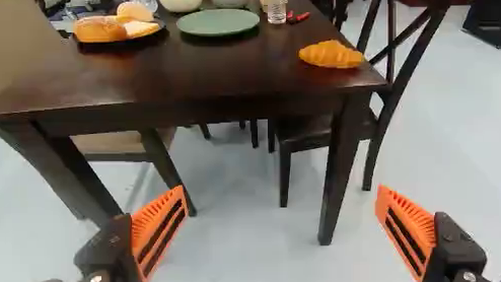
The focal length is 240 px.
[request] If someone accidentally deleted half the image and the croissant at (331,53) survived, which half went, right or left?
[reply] left
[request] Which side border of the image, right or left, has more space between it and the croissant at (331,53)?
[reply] left
